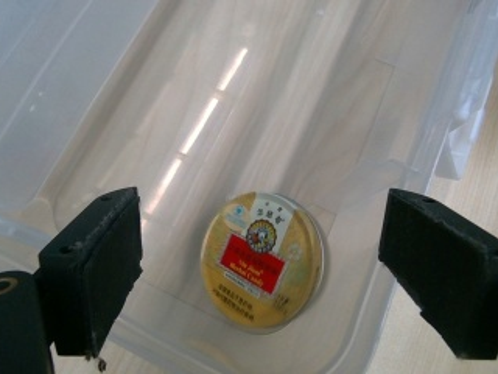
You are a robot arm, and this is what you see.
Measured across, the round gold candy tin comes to 7 centimeters.
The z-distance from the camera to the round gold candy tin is 19 centimeters.
